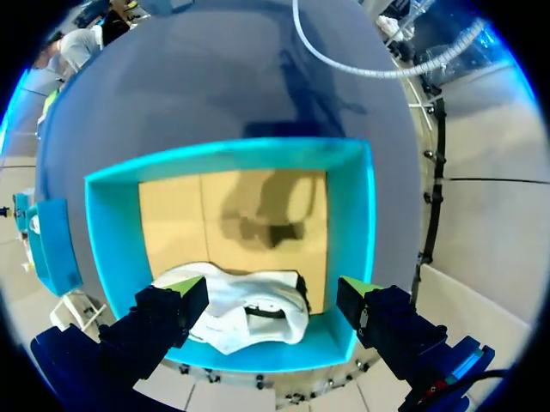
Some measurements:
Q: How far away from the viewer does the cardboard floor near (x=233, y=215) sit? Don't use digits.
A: Thirty centimetres
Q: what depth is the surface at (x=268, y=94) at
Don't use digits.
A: Twenty-eight centimetres
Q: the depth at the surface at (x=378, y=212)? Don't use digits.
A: Thirty-one centimetres
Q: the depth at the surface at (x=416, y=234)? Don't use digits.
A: Thirty-one centimetres
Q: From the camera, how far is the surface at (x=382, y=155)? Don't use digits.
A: Thirty centimetres
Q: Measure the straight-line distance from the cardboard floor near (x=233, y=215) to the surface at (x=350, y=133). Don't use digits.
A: Twenty-six centimetres
